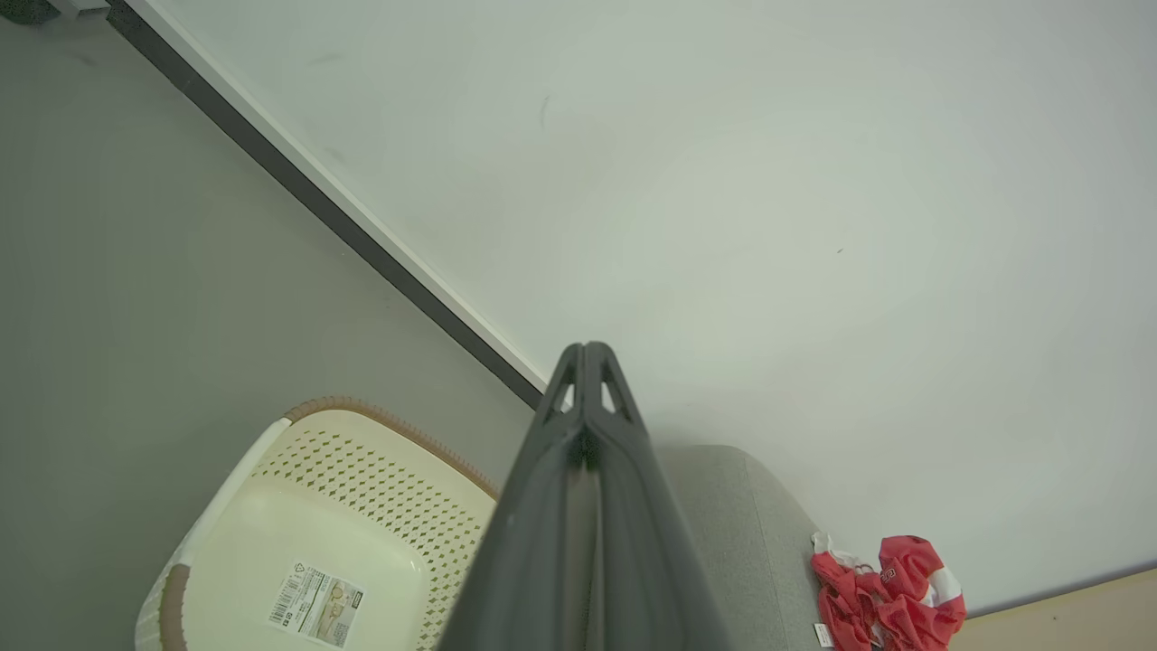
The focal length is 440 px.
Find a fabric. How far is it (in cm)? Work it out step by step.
Pixel: (893, 608)
Endpoints: (821, 592), (961, 592)
Span in pixels = 961 - 821 = 140 px
Physical span ≈ 16.5 cm
Depth = focal length * physical span / span in pixels = 440 * 16.5 / 140 = 51.9 cm
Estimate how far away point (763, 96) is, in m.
0.496
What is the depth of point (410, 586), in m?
0.503
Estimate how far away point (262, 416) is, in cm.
45.6
